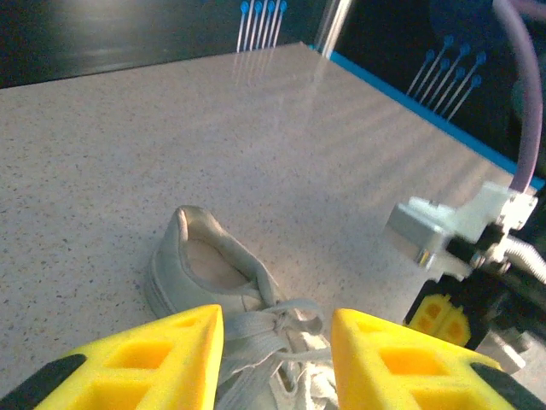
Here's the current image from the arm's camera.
Left or right of the claw is the shoe @ (200, 257)? Tell me briefly.
Left, that's it.
How far to go forward till I'm level with the shoe @ (200, 257) in cm? No need to be exact. Tell me briefly.
14 cm ahead.
